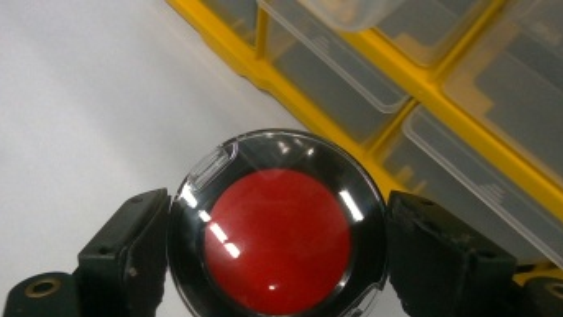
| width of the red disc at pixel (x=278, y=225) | 0.035m |
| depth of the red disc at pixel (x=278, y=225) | 0.087m |
